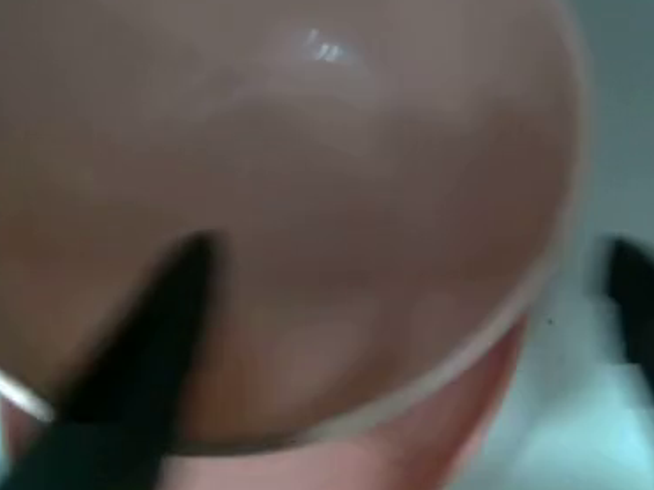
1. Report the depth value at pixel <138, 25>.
Roughly 166mm from the viewpoint.
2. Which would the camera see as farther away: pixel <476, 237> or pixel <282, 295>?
Pixel <282, 295> is further away.
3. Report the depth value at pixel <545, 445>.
About 124mm.
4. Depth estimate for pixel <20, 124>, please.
It's about 158mm away.
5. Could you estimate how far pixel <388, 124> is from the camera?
The depth is 166mm.
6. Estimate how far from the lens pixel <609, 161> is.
About 149mm from the camera.
